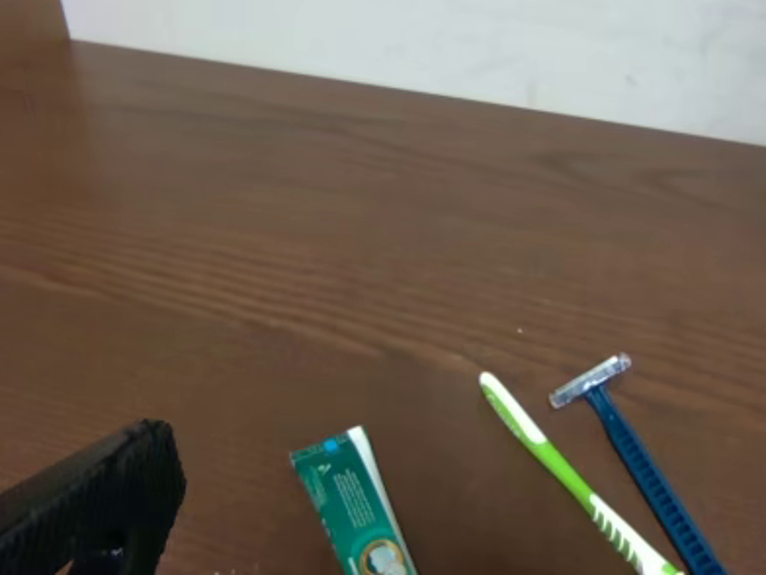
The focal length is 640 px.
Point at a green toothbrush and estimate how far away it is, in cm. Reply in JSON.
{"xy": [632, 546], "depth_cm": 24.5}
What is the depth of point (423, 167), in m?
0.505
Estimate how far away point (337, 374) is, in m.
0.319
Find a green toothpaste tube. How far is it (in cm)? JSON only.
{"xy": [337, 468], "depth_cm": 26.3}
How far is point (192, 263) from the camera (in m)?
0.382
